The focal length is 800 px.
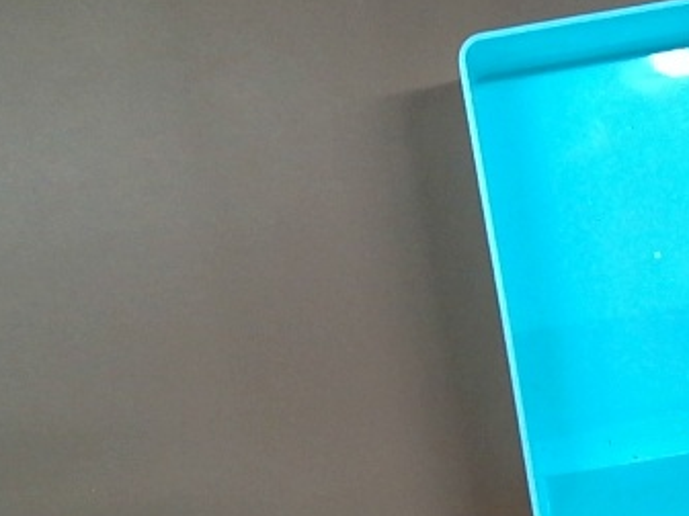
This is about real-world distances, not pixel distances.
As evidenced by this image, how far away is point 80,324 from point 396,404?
0.24 metres

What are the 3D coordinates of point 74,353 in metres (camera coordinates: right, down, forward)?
(-0.195, 0.070, 0.608)

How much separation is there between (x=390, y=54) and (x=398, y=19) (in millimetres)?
25

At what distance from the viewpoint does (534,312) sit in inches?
22.11

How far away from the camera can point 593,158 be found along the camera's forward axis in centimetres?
54.8

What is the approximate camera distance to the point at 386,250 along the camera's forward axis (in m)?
0.57

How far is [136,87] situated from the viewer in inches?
23.12

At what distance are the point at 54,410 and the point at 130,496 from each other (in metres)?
0.09

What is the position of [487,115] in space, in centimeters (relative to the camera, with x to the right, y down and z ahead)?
(10.1, -10.0, 55.4)

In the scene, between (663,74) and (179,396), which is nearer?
(663,74)

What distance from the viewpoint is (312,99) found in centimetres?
57.2

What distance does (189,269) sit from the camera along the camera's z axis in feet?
1.94

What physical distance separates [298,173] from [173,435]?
0.21m

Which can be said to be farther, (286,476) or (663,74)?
(286,476)

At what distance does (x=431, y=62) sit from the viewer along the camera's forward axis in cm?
55.9

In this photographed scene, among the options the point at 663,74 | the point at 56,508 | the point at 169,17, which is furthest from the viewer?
the point at 56,508

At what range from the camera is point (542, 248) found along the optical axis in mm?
557

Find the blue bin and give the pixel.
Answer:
(499, 256)
